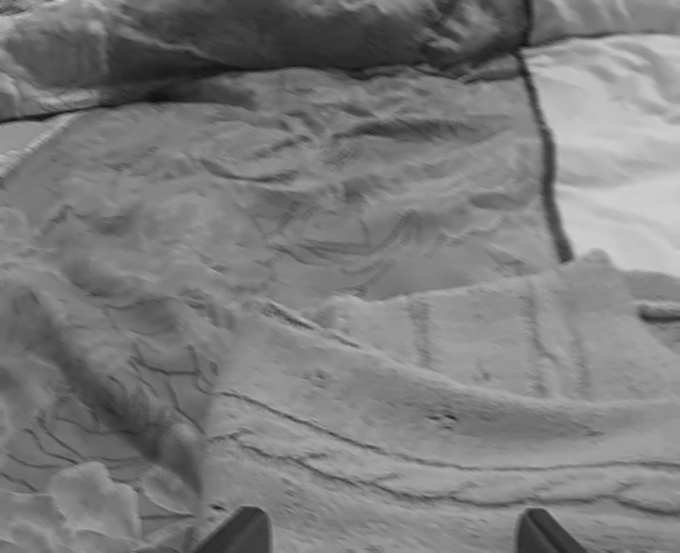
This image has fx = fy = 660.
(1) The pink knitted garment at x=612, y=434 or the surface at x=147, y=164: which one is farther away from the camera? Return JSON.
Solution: {"answer": "surface at x=147, y=164"}
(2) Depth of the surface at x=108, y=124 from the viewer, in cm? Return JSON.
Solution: {"answer_cm": 55.0}
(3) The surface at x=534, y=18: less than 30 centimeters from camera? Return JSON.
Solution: {"answer": false}
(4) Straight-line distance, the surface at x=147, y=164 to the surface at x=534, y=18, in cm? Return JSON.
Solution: {"answer_cm": 37.7}
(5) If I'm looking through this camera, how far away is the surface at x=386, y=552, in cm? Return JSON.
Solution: {"answer_cm": 16.6}
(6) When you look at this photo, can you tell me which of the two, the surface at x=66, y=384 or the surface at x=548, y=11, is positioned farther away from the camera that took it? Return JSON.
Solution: {"answer": "surface at x=548, y=11"}
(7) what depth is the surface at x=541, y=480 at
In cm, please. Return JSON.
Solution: {"answer_cm": 18.5}
